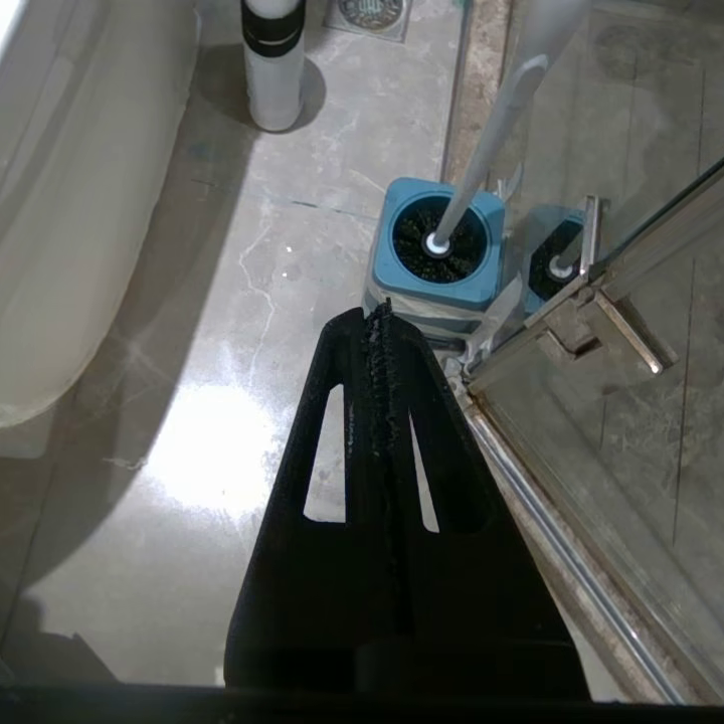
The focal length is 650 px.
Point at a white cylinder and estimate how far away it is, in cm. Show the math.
Position in the image: (275, 88)
Opposite edges: (245, 65), (303, 65)
Size in the image = 303 - 245 = 58 px
True size ~ 5.7 cm
Distance from the camera = focal length * true size / size in the image = 650 * 5.7 / 58 = 63.9 cm
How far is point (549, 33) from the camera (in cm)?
30.9
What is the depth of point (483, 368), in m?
0.56
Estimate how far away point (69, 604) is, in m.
0.62
